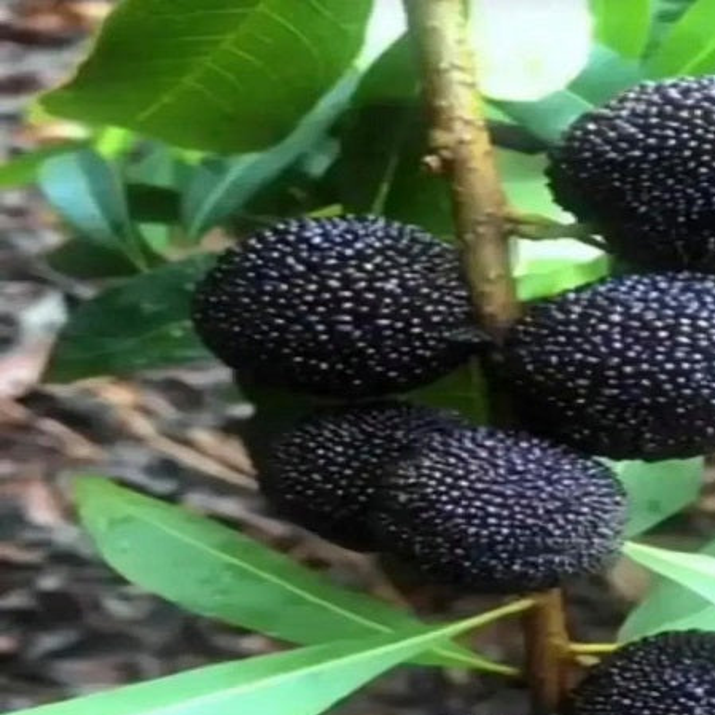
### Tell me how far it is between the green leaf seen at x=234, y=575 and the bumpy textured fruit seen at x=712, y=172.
approximately 7.4 centimetres

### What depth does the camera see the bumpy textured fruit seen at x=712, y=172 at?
approximately 24.4 centimetres

